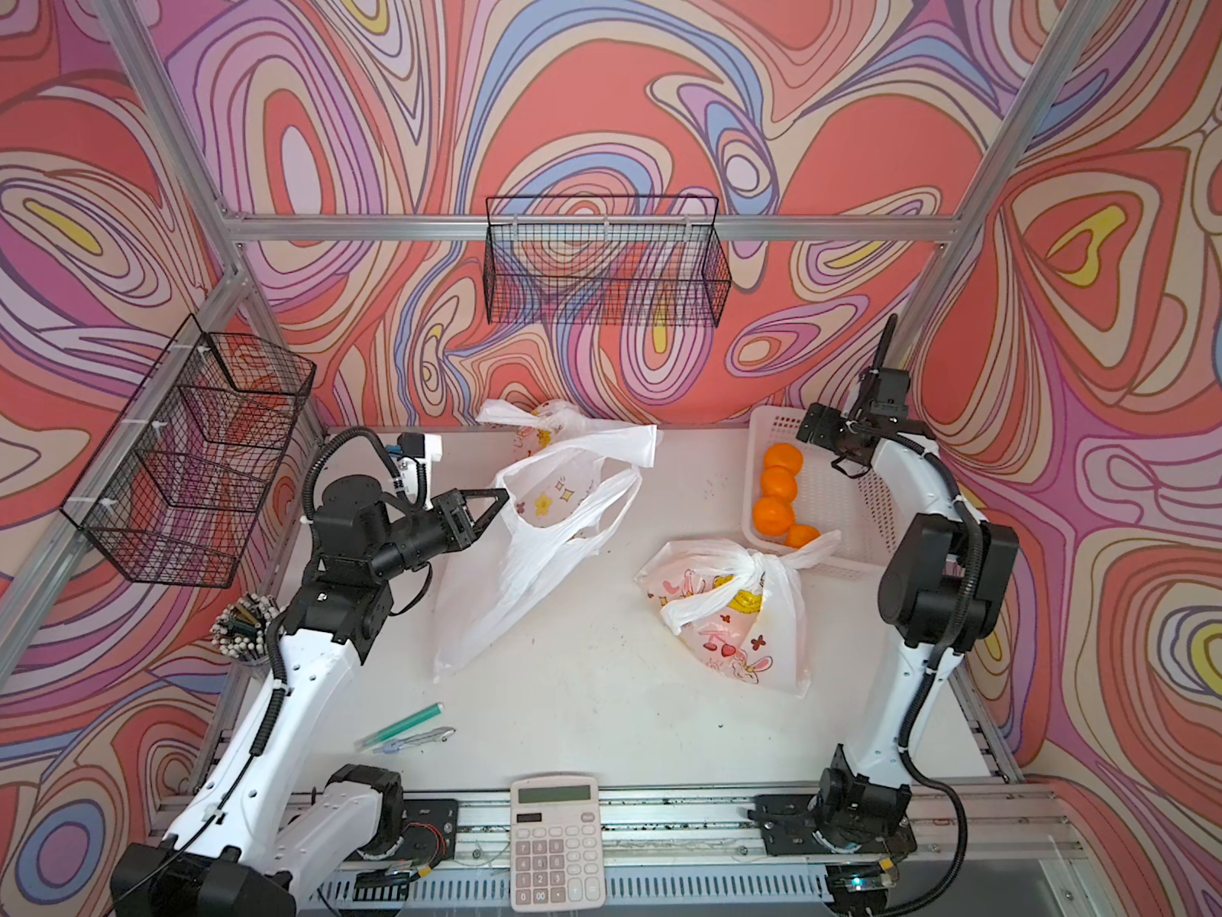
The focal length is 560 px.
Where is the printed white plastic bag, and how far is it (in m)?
(741, 610), 0.832 m
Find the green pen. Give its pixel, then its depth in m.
(364, 741), 0.812 m
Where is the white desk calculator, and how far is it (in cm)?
(557, 832), 73.0 cm
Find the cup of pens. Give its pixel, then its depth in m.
(241, 624), 0.771 m
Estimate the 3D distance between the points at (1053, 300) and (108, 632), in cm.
130.0
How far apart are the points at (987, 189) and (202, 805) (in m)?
1.225
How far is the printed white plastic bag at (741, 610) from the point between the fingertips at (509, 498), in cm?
39.8
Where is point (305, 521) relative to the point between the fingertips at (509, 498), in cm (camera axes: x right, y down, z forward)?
-17.7, 1.7, -16.8
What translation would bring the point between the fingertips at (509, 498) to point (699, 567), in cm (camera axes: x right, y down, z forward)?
27.1, 10.6, 13.9
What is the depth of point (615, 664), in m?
0.899
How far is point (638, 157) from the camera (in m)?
0.866
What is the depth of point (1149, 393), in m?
0.632
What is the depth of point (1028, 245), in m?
0.802
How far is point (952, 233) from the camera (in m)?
0.913
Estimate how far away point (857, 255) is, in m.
0.976
